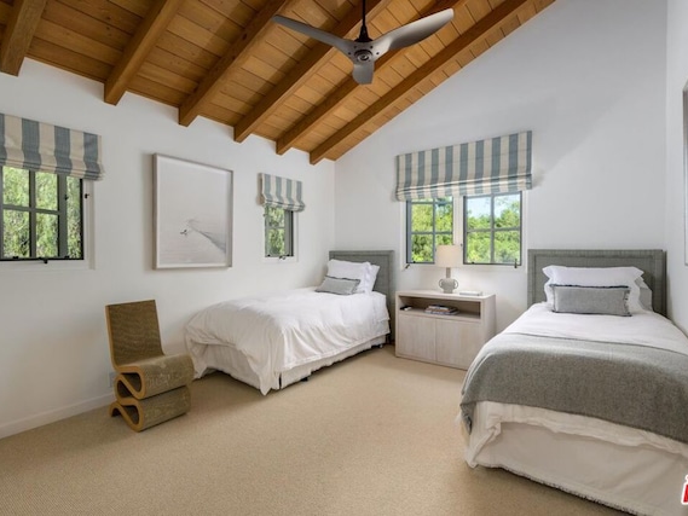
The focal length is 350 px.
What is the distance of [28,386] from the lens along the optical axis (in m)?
2.57

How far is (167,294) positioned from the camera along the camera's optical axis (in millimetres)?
3358

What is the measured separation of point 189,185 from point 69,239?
1.10m

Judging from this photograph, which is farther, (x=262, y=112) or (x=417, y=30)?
(x=262, y=112)

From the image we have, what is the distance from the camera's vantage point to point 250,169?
4137 mm

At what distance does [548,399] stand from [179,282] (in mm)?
3185

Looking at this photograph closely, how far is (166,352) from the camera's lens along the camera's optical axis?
333cm

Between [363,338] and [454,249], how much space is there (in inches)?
57.1

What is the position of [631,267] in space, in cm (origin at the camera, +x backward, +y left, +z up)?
(-299, -253, -8)

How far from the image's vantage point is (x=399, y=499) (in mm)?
1738

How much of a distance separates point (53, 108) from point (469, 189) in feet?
12.7

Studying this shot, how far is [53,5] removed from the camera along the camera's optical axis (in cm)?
233

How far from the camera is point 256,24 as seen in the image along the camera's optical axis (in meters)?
2.74

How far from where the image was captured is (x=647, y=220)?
310cm

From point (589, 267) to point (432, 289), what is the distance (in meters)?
1.68

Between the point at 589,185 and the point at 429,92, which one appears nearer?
the point at 589,185

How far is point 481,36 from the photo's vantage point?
3.51 meters

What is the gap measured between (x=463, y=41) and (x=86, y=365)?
461 centimetres

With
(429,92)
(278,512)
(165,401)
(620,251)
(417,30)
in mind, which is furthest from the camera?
(429,92)

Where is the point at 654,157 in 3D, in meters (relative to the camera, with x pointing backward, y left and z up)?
(-3.05, -2.79, 0.90)

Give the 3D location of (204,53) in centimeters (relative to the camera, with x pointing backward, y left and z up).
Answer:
(-299, 118, 174)

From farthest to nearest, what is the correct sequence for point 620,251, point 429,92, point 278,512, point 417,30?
point 429,92 → point 620,251 → point 417,30 → point 278,512

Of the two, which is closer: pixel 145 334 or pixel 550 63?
pixel 145 334
